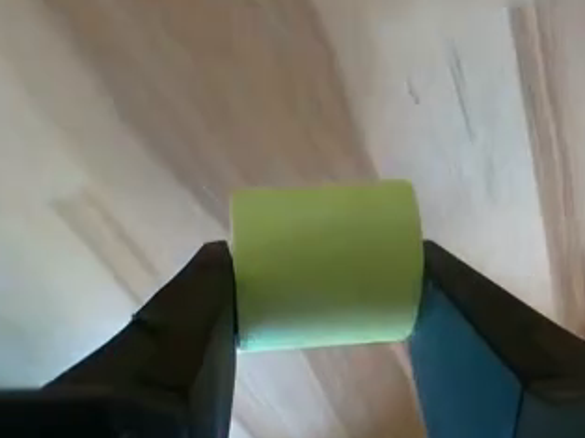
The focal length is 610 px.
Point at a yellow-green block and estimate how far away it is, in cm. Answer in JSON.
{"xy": [326, 246], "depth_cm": 9.3}
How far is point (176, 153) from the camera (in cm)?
12.5
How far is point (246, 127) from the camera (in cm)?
12.2
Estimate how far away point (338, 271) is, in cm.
9.3
